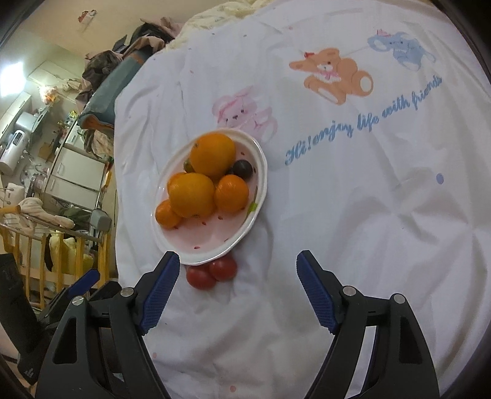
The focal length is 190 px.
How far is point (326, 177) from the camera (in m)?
0.171
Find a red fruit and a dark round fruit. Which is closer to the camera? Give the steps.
Red fruit: pixel (198, 276), depth ~ 20.7 cm
Dark round fruit: pixel (242, 169), depth ~ 22.9 cm
Depths: 20.7 < 22.9
Answer: red fruit
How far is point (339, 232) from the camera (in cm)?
15.1
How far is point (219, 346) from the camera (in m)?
0.176
